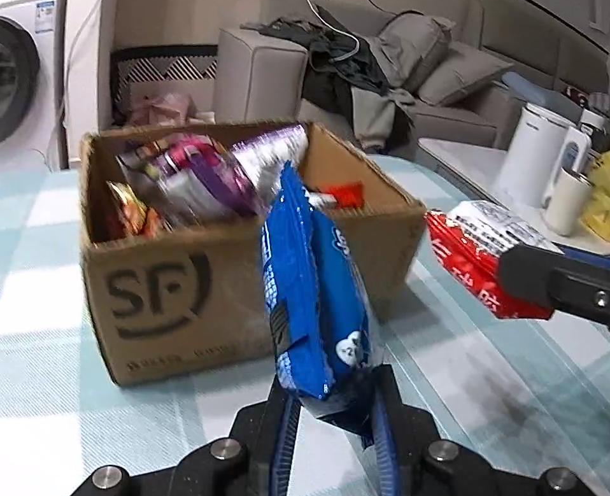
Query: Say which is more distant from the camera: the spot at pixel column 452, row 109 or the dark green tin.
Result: can't see any dark green tin
Query: The spot at pixel column 502, row 12: less than 1.3 m from camera? (yes/no)
Result: no
Query: Give a pixel on a blue snack packet, and its distance along the optical axis in meters.
Result: column 311, row 295, 0.10 m
Query: The spot at pixel column 260, row 103 is how far from the camera? Report lengths in meters.
Result: 1.51 m
Query: In this image, which is closer: the white kettle or the spot at pixel column 398, row 479?
Result: the spot at pixel column 398, row 479
